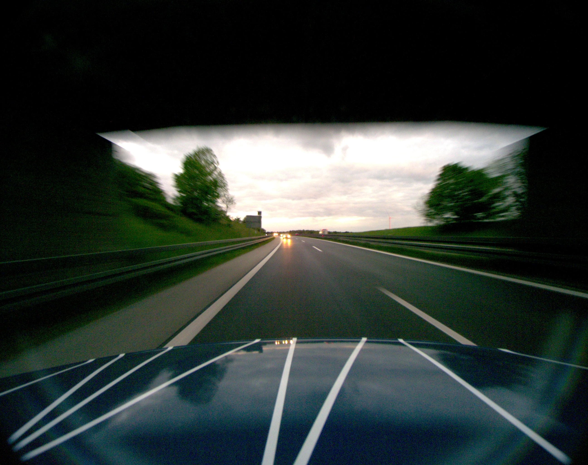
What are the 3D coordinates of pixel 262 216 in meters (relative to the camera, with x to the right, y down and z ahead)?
(-5.31, -3.02, 33.71)

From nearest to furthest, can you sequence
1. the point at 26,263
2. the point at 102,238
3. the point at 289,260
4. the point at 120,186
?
the point at 26,263
the point at 102,238
the point at 120,186
the point at 289,260

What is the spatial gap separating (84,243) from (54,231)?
0.94m

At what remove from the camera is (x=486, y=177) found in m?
26.6

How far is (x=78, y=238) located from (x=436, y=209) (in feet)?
140

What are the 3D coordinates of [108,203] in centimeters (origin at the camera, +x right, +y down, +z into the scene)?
(-705, -117, 781)

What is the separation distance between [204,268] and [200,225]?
16.8 meters

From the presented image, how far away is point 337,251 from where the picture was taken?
1615 cm

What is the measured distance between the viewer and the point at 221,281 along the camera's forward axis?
7485 mm

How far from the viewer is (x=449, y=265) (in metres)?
8.57

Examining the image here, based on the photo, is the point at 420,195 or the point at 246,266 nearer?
the point at 246,266

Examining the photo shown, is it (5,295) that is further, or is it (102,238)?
(102,238)

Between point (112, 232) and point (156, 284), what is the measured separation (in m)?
3.22

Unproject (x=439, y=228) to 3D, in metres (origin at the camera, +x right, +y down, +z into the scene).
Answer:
(25.33, -1.05, 36.34)

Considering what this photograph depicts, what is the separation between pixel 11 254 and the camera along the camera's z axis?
5.13 meters

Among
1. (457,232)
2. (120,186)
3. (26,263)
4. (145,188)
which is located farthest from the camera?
(457,232)

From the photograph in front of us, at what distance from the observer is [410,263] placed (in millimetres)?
9639

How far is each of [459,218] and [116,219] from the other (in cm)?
3908

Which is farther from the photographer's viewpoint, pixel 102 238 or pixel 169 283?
pixel 102 238

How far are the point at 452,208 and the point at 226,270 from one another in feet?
113

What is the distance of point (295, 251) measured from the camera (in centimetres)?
1837

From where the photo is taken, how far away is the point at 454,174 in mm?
31673

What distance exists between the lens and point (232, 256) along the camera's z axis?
1360 cm
